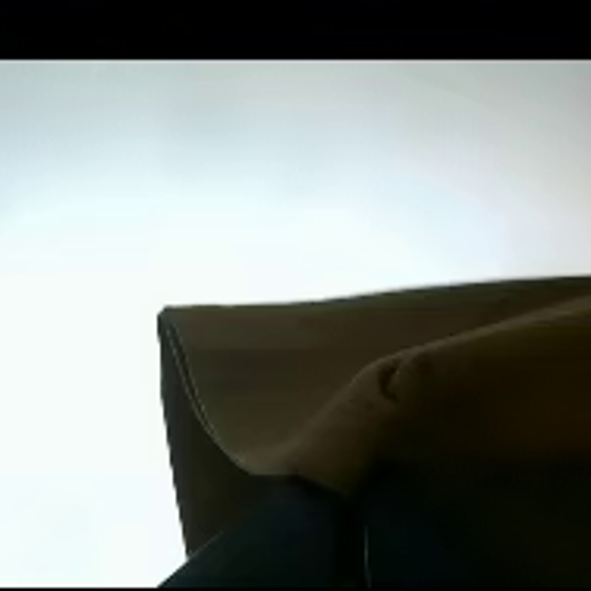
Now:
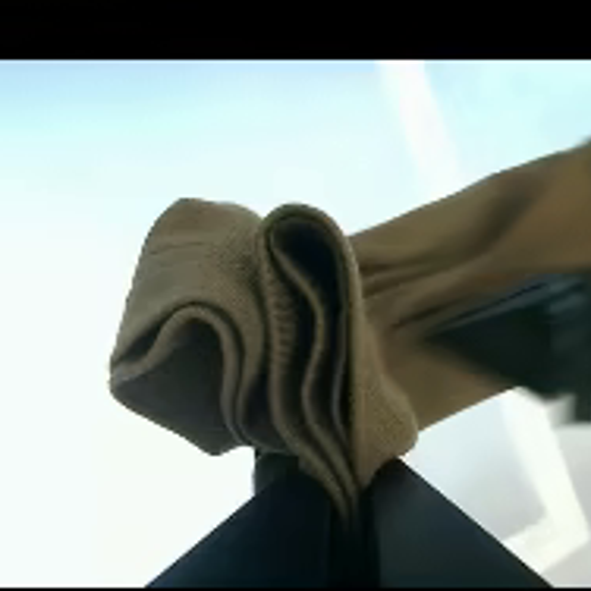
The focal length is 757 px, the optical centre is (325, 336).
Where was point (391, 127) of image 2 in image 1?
out of view
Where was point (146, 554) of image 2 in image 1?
out of view
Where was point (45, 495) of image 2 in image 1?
out of view
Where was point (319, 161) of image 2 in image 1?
out of view
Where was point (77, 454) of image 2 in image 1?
out of view
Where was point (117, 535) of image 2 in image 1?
out of view
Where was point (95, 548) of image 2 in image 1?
out of view
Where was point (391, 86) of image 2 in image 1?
out of view
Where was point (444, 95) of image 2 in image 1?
out of view
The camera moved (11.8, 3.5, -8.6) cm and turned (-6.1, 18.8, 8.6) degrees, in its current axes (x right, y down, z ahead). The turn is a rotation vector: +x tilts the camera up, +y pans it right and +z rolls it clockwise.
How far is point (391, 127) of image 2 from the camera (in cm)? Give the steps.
Match in image 1: out of view, so can't triangulate
Estimated depth: about 56.2 cm
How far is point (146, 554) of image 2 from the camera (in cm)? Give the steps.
Match in image 1: out of view, so can't triangulate
Estimated depth: about 41.6 cm
